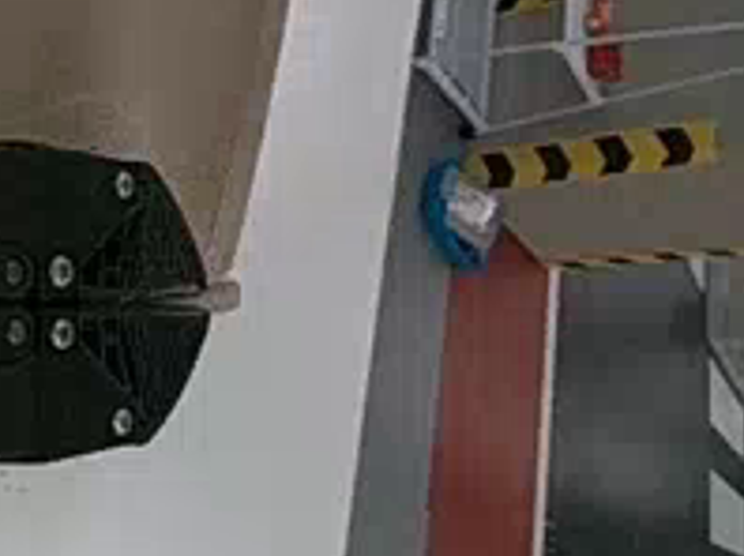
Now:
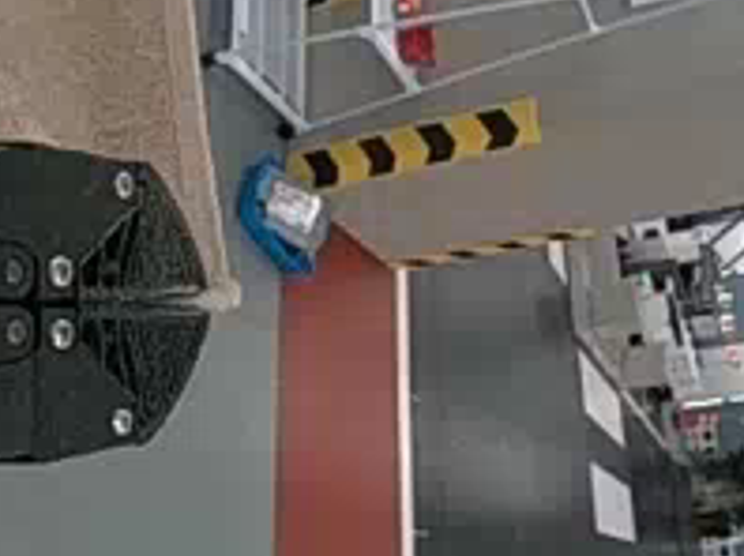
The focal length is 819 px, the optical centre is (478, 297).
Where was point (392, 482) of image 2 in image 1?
[531, 475]
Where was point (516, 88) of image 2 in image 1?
[698, 108]
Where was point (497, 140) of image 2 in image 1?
[674, 158]
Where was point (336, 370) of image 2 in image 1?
[491, 363]
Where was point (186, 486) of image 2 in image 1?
[361, 462]
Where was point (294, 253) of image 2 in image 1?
[467, 250]
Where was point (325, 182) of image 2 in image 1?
[499, 183]
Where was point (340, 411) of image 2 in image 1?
[491, 403]
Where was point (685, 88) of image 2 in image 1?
out of view
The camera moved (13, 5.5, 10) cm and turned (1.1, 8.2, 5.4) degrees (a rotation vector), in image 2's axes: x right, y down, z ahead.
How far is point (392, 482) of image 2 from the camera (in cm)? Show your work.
Same point in image 1: (531, 475)
Lens distortion: small
Without the rotation = (531, 475) rotated by (-1.1, -8.2, -5.4) degrees = (431, 491)
Disparity in x = 431 − 392 = 39 px
Pixels from centre = 431 − 478 = -47 px
Depth = (focal length × move right − pixels from centre × move ahead) / disparity = (819 × 13 − (-47) × 10) / 39 = (10647 − (-470)) / 39 = 11117 / 39 = 285.1 cm
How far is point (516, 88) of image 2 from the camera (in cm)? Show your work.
Same point in image 1: (698, 108)
Lens distortion: small
Without the rotation = (698, 108) rotated by (-1.1, -8.2, -5.4) degrees = (558, 115)
Disparity in x = 558 − 516 = 42 px
Pixels from centre = 558 − 478 = 80 px
Depth = (focal length × move right − pixels from centre × move ahead) / disparity = (819 × 13 − 80 × 10) / 42 = (10647 − 800) / 42 = 9847 / 42 = 234.5 cm
